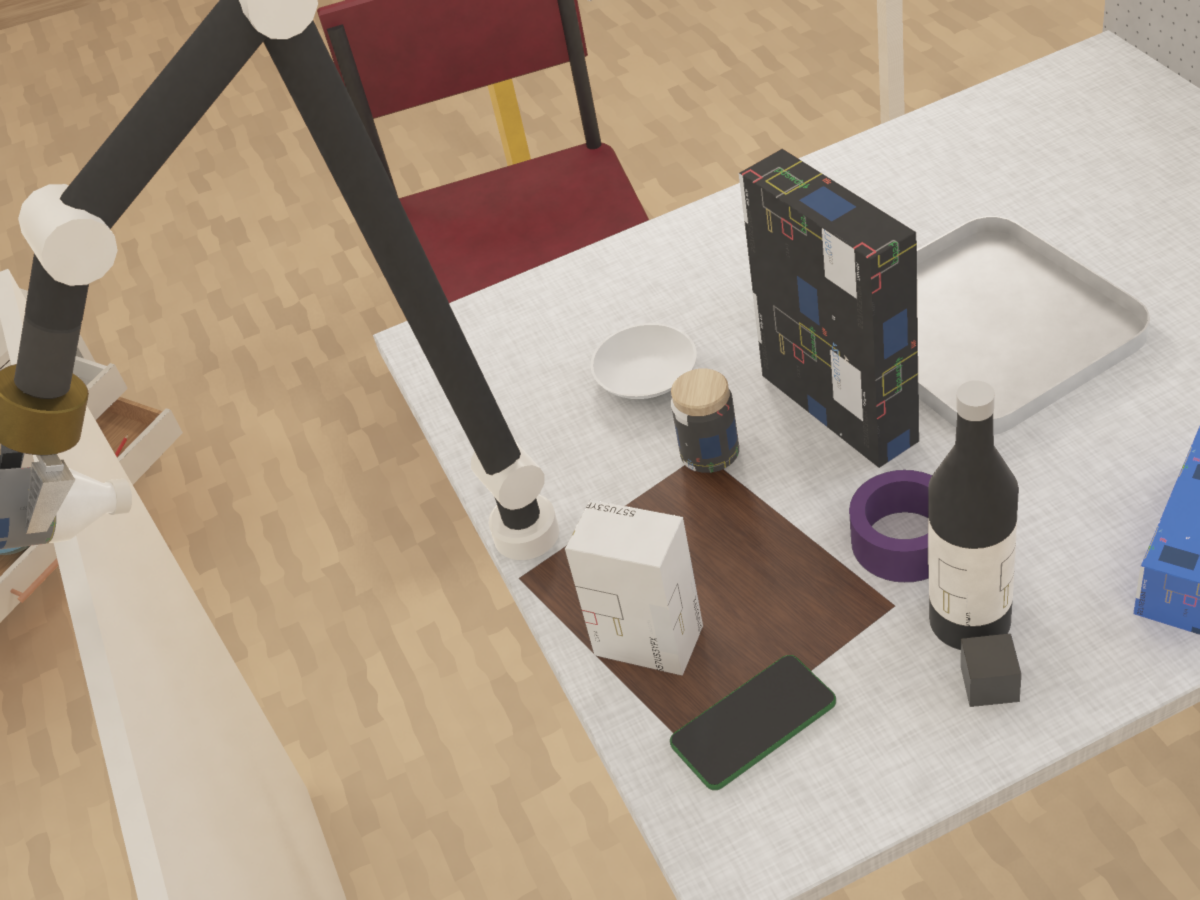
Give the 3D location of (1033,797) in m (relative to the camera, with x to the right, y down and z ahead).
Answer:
(0.632, 0.506, 2.150)

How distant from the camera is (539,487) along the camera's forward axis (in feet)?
4.908

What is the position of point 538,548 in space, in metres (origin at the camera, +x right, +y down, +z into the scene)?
(-0.064, 0.103, 1.538)

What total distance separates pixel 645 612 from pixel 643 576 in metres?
0.055

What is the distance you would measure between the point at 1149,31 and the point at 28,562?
1932mm

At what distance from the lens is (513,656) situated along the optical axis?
8.146ft

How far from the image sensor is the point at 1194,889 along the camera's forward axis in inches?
79.41

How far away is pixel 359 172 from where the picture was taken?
118.3 centimetres

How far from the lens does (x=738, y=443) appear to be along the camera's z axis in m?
1.593

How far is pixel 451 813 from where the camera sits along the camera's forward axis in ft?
7.517

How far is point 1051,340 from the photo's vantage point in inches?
64.73

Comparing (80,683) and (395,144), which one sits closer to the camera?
(80,683)

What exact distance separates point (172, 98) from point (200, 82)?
0.076 ft

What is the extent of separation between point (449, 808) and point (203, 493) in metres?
0.926

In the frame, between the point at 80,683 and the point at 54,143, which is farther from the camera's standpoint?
the point at 54,143

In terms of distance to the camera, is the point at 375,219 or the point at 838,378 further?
the point at 838,378

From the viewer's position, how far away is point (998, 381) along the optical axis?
161.4cm
